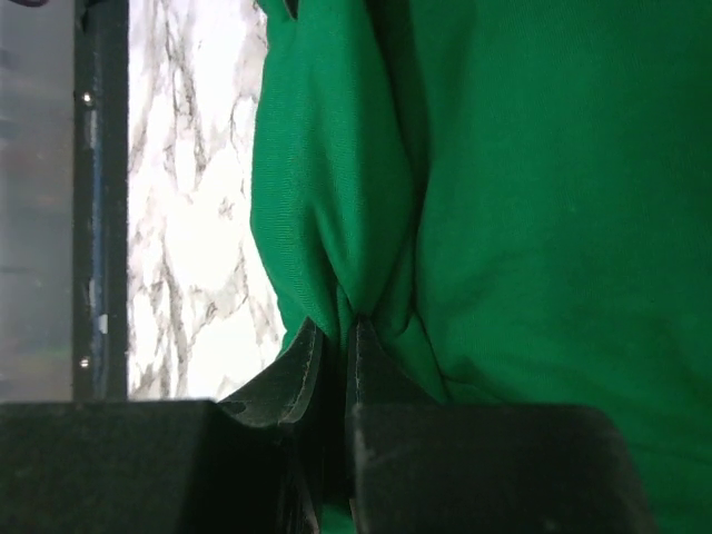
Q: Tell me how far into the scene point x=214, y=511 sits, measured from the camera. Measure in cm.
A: roughly 4.1 cm
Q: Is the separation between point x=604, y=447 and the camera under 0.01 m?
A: no
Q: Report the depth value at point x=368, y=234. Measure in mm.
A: roughly 126 mm
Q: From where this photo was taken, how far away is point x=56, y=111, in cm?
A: roughly 47.0 cm
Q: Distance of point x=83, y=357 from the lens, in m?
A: roughly 0.395 m
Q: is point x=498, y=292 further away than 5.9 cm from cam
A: yes
